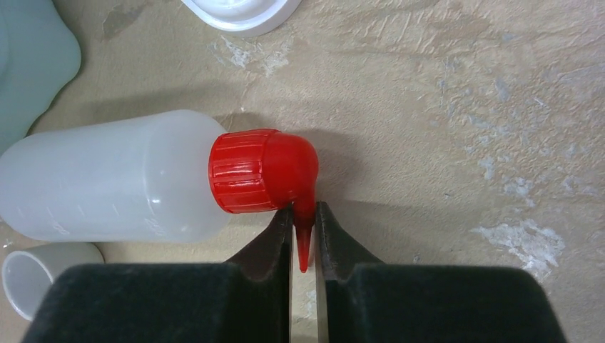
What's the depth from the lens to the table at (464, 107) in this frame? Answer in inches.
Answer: 4.9in
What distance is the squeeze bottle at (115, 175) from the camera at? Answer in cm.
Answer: 11.9cm
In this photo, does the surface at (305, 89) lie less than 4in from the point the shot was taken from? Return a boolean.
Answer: false
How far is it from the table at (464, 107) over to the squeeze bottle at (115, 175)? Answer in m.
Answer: 0.141m
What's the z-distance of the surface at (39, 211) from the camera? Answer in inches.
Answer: 5.2in
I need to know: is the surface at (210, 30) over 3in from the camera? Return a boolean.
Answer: true
